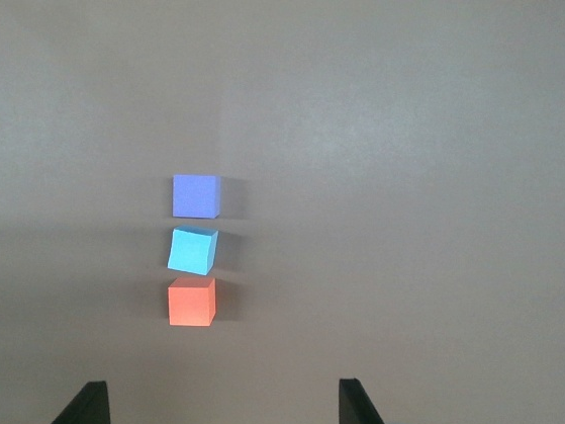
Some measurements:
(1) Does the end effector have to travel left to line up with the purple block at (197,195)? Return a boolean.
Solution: true
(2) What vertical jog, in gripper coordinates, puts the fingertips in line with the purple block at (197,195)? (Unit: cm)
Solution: Move the gripper 8.3cm up.
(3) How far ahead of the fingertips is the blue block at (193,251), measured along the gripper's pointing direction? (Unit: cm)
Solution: 41.4cm.
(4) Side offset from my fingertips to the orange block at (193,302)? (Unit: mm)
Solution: Maybe 70mm left.
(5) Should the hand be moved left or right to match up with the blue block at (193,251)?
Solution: Left, I think.
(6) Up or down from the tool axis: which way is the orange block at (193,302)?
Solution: Go down.
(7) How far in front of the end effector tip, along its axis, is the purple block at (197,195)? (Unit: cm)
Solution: 41.0cm in the pointing direction.
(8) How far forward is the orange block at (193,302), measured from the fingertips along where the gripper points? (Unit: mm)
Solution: It's 420mm.
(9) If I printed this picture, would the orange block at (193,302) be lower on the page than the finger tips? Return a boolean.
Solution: False.
